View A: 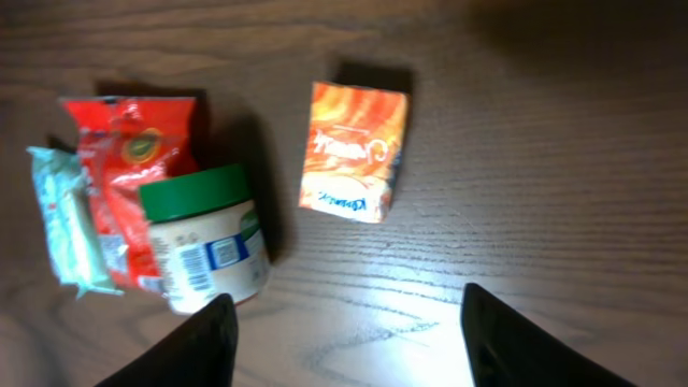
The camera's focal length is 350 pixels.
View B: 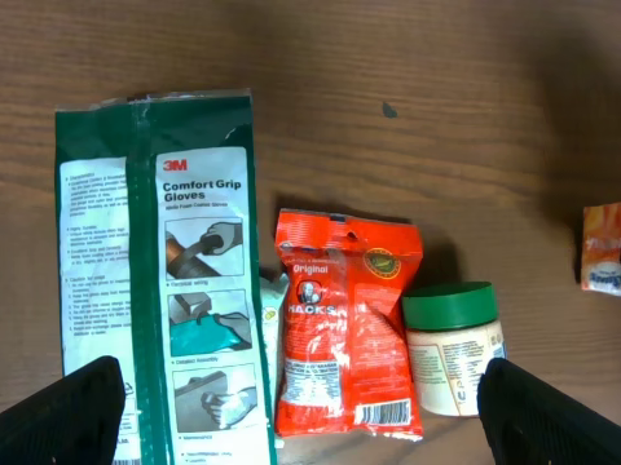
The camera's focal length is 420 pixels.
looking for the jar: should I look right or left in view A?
Left
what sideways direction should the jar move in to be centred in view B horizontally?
Left
